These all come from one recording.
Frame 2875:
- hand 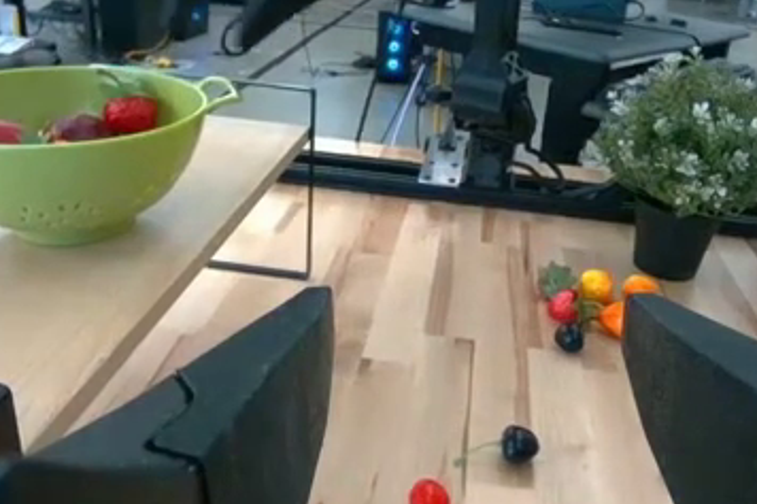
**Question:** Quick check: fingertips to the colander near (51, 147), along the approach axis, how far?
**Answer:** 19.8 cm

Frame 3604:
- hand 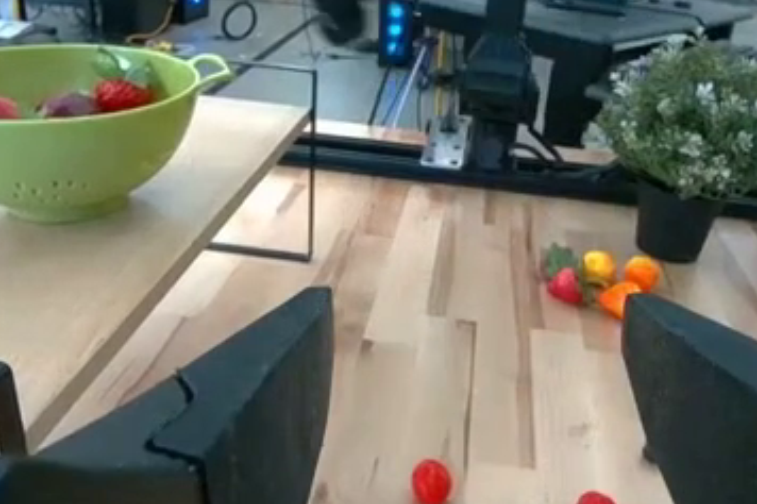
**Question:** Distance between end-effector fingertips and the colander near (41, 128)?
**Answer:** 26.8 cm

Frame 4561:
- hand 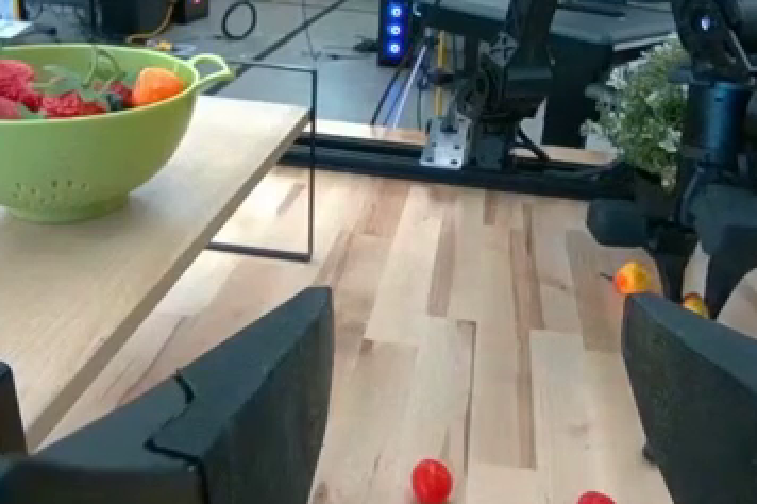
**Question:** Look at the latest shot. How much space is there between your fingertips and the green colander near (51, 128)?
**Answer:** 26.6 cm

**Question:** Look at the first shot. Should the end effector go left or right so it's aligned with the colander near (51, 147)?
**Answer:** left

